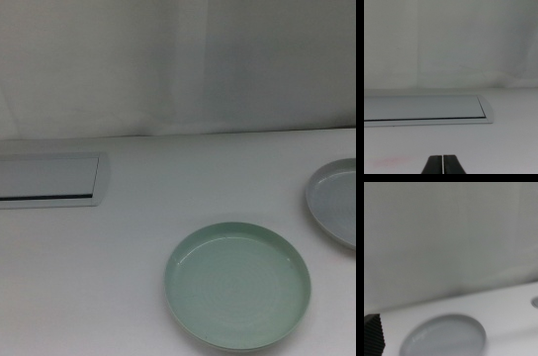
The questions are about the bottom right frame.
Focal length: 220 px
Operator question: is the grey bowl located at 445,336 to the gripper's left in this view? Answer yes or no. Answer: yes
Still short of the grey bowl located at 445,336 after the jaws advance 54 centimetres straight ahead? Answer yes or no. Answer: no
